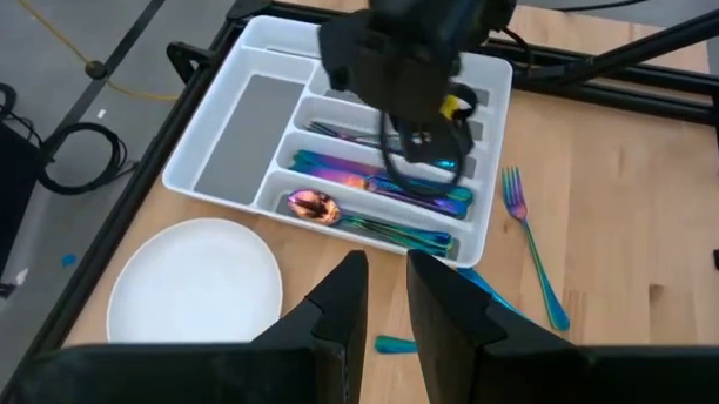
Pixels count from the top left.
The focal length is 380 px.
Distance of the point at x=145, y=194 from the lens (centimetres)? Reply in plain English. 49.9 cm from the camera.
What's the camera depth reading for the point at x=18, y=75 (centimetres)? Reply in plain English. 169.1 cm, roughly.
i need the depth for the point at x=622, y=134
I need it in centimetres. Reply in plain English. Roughly 52.4 cm.
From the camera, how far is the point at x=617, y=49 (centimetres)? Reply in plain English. The camera is 48.4 cm from the point at x=617, y=49.
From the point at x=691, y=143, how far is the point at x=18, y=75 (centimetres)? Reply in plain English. The distance is about 236.0 cm.
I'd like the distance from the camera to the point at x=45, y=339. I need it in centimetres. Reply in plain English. Approximately 41.5 cm.
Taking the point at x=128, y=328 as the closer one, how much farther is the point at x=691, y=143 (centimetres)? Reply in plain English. Around 10.1 cm, I think.
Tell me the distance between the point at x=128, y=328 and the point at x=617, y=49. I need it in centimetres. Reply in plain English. Around 67.6 cm.
